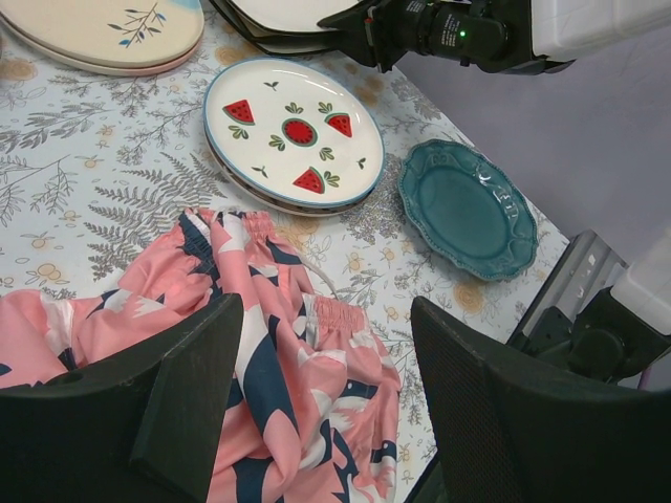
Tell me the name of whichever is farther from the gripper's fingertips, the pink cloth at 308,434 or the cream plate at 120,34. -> cream plate
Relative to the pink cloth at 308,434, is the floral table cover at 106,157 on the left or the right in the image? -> left
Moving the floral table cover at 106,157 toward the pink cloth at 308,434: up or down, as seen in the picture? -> down
